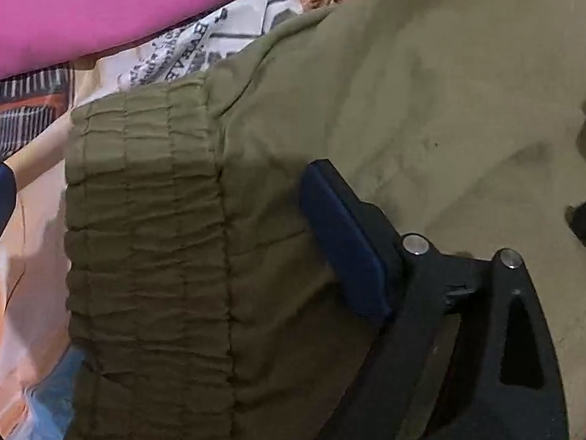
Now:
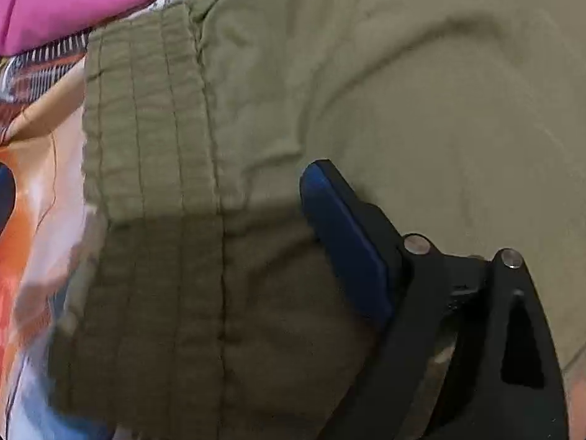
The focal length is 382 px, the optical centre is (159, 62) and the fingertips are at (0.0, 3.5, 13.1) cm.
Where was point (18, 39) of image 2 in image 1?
out of view
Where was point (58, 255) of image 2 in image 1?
[31, 342]
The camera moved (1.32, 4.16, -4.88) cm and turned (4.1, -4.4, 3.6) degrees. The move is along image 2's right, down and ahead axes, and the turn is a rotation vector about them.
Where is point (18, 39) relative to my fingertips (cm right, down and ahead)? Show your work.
In image 1: out of view, so can't triangulate
Depth ≈ 25.8 cm
Right of the camera ≈ -10.0 cm
Down from the camera ≈ -1.6 cm
Offset = (right, down, depth) - fingertips = (-10.0, -1.6, 25.8) - (0.0, 3.5, 13.1) = (-10.0, -5.1, 12.7) cm
Between the fingers? no
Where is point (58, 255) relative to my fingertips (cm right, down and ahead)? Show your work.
In image 1: (31, 342)
Lens distortion: too large to triangulate
Depth ≈ 17.6 cm
Right of the camera ≈ -5.3 cm
Down from the camera ≈ 10.1 cm
Offset = (right, down, depth) - fingertips = (-5.3, 10.1, 17.6) - (0.0, 3.5, 13.1) = (-5.3, 6.6, 4.5) cm
Between the fingers? no
